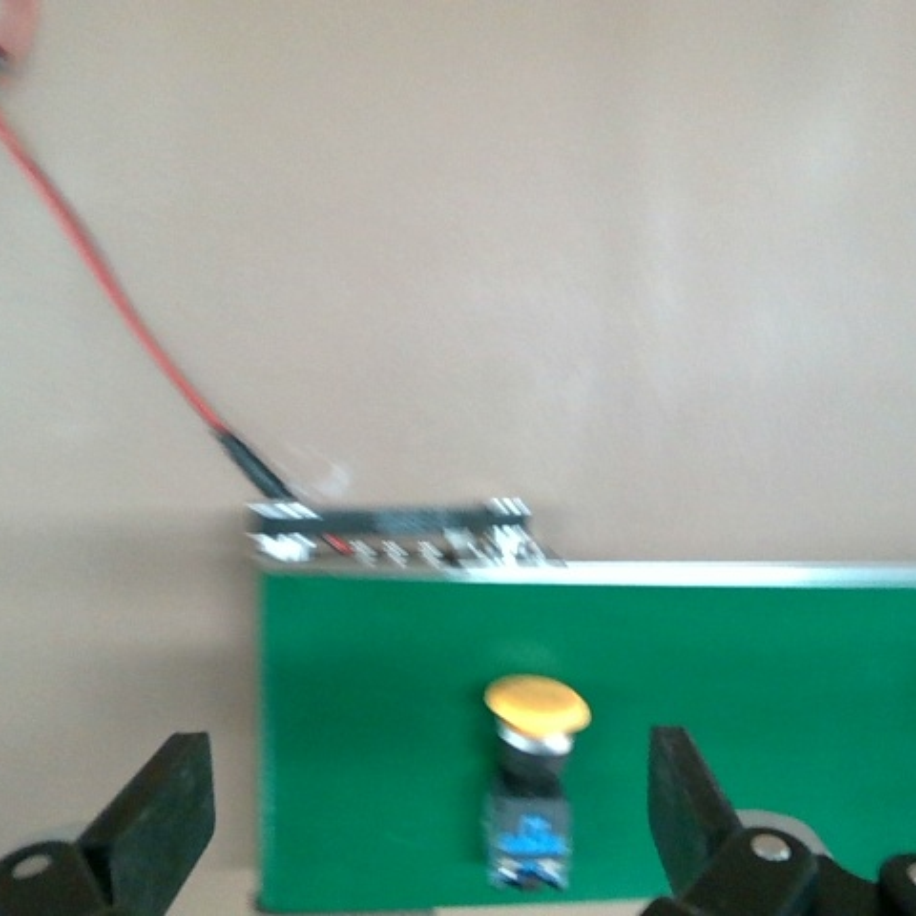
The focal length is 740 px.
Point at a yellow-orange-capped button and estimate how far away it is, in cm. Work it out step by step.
Pixel: (541, 707)
Edge pixels: (489, 707), (586, 707)
Size in pixels = 586 - 489 = 97 px
True size ≈ 4.2 cm
Distance from the camera = focal length * true size / size in pixels = 740 * 4.2 / 97 = 32.0 cm
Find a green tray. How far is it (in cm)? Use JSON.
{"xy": [825, 686], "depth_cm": 33.6}
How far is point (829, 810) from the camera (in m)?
0.340
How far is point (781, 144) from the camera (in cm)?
38.6
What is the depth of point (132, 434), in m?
0.367
